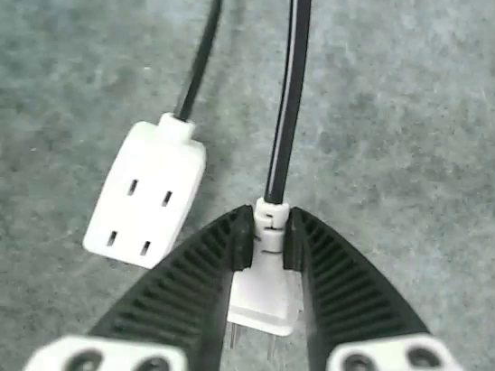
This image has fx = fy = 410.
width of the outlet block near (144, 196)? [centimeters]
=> 3.2 centimeters.
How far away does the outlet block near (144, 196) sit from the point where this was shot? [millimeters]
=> 151 millimeters.
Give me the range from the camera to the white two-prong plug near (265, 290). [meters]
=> 0.140 meters.
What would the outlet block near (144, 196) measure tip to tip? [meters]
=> 0.056 meters.
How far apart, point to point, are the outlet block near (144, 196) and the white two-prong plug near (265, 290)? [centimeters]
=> 5.5 centimeters.
